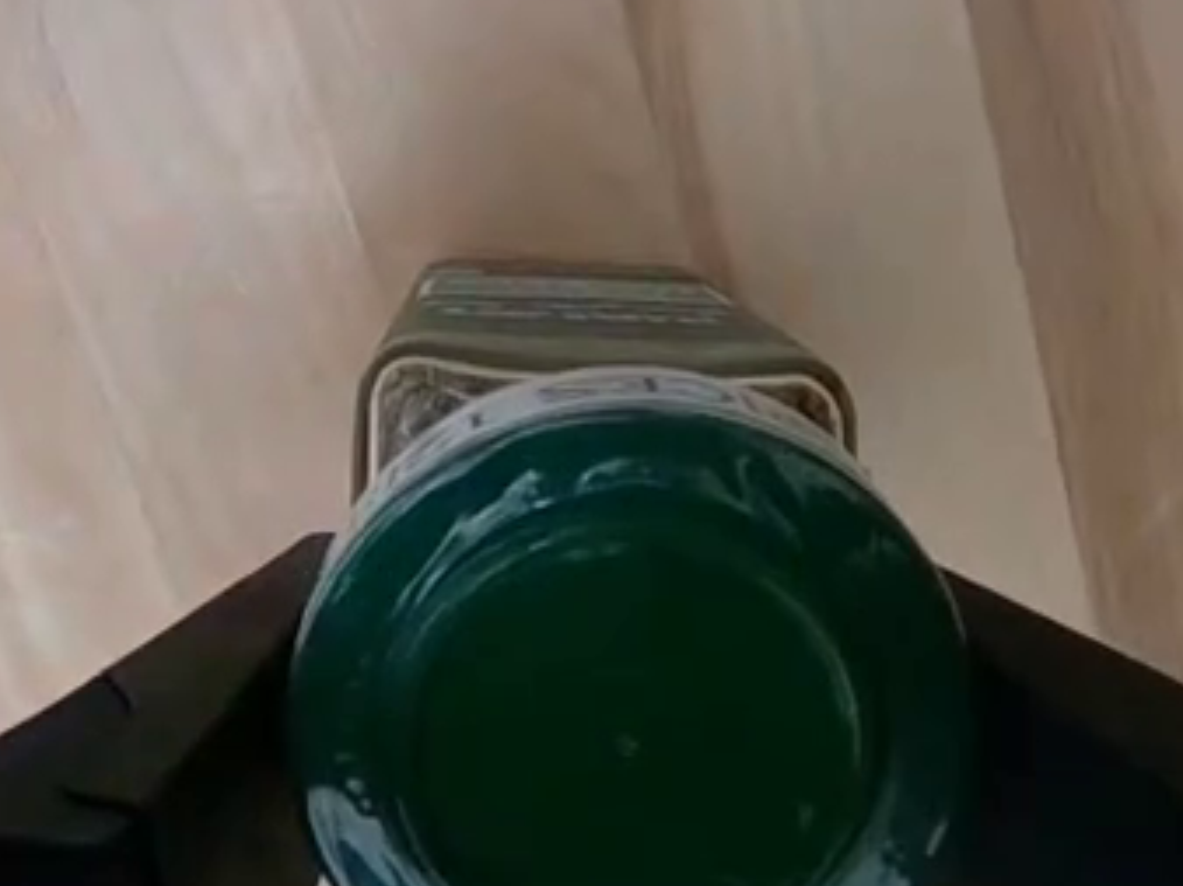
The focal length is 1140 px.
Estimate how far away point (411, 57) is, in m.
0.164
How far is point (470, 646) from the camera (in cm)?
7.5
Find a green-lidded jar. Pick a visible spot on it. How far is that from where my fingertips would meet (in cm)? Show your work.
Where the fingertips would meet: pixel (590, 602), depth ≈ 11.0 cm
Green-lidded jar: pixel (628, 674), depth ≈ 7.4 cm
Forward = object depth − fingertip depth = 7.4 − 11.0 = -3.6 cm
Right of the fingertips ≈ -0.1 cm
Down from the fingertips ≈ -0.1 cm
Total distance = √(forward² + right² + down²) = √((-3.6)² + (-0.1)² + (-0.1)²) = 3.6 cm
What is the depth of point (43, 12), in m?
0.164
